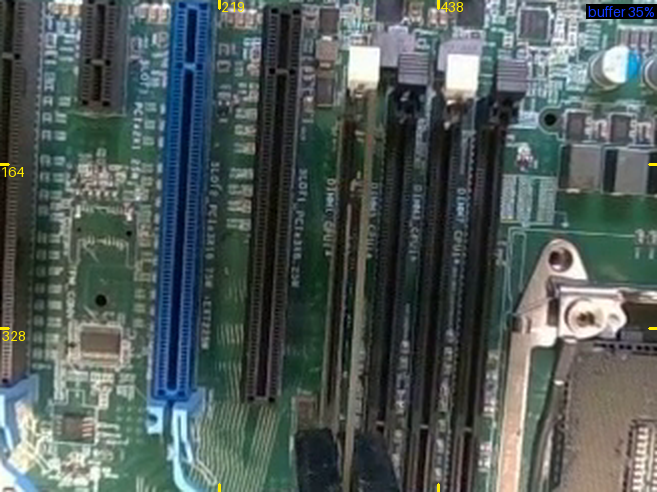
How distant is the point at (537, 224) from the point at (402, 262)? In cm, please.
3.3 centimetres.

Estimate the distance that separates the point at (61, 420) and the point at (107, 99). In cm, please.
7.7 centimetres.

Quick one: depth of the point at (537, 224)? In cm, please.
18.7 centimetres.

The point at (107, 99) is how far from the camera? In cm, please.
17.2 centimetres.

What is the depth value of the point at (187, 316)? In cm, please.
17.6 centimetres.

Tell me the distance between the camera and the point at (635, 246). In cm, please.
18.9 centimetres.

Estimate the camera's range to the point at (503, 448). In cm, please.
19.1 centimetres.

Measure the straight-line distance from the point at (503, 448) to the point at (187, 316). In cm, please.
8.1 centimetres.

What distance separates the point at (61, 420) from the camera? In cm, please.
18.6 centimetres.

